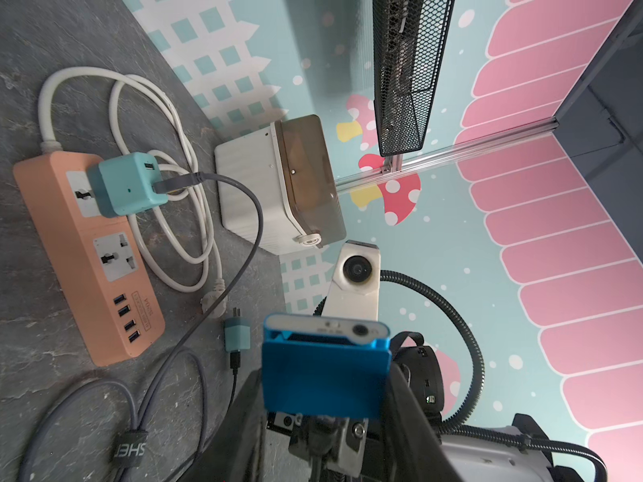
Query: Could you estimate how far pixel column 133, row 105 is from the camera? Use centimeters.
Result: 32.5cm.
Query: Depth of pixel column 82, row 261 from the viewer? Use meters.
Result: 0.197m.
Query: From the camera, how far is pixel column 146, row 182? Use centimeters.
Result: 20.9cm.
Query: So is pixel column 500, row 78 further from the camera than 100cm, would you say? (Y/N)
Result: N.
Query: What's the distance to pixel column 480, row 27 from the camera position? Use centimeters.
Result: 55.3cm.
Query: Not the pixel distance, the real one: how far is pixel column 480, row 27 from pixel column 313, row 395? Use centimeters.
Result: 73.6cm.
